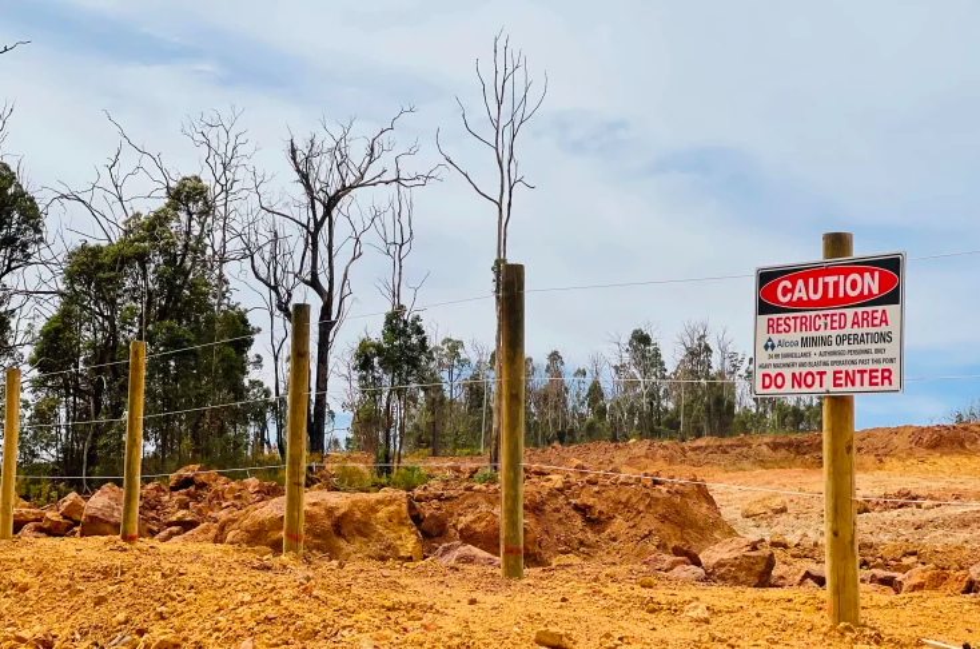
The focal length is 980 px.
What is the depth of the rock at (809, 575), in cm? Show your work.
Edges: (797, 580), (826, 580)
Real size ~ 25.0 cm
Size in pixels = 826 - 797 = 29 px
Depth = focal length * real size / size in pixels = 980 * 25.0 / 29 = 844.8 cm
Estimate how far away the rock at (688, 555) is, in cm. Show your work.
Edges: (672, 546), (702, 564)
Real size ~ 32.6 cm
Size in pixels = sqrt((702 - 672)**2 + (564 - 546)**2) = 35 px
Depth = focal length * real size / size in pixels = 980 * 32.6 / 35 = 912.8 cm
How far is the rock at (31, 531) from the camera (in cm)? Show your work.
Edges: (16, 534), (45, 533)
Real size ~ 35.3 cm
Size in pixels = sqrt((45 - 16)**2 + (534 - 533)**2) = 29 px
Depth = focal length * real size / size in pixels = 980 * 35.3 / 29 = 1192.9 cm
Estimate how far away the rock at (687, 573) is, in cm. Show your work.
Edges: (668, 573), (705, 573)
Real size ~ 31.7 cm
Size in pixels = 705 - 668 = 37 px
Depth = focal length * real size / size in pixels = 980 * 31.7 / 37 = 839.6 cm
